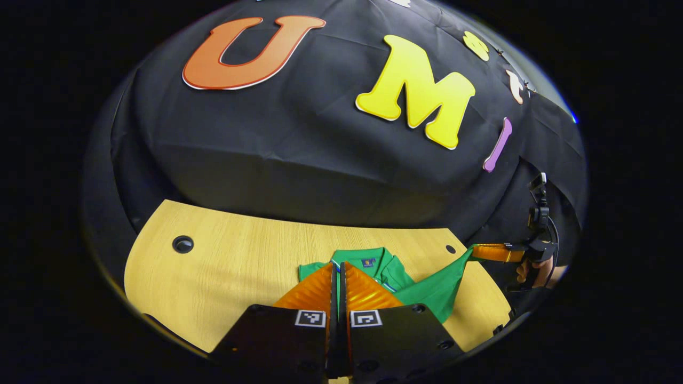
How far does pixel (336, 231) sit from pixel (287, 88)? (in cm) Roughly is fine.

about 40 cm

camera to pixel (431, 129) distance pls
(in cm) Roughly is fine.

about 37 cm

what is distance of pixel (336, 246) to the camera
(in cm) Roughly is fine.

about 39 cm

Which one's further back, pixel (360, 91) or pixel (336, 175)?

pixel (336, 175)

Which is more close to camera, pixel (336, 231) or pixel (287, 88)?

pixel (287, 88)

